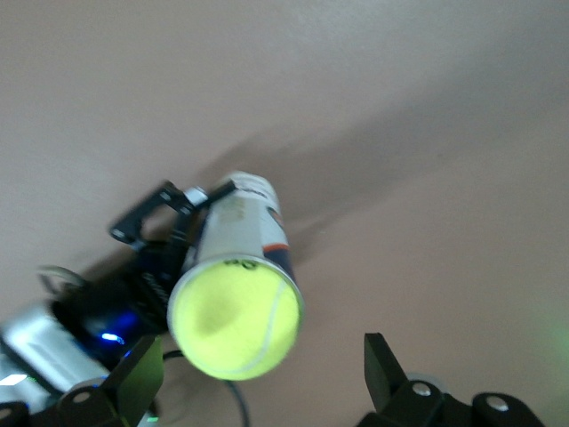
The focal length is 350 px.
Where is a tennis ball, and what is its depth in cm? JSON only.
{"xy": [236, 309], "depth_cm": 18.1}
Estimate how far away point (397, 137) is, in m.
0.375
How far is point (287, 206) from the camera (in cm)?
39.0
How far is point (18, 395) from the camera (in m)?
0.238
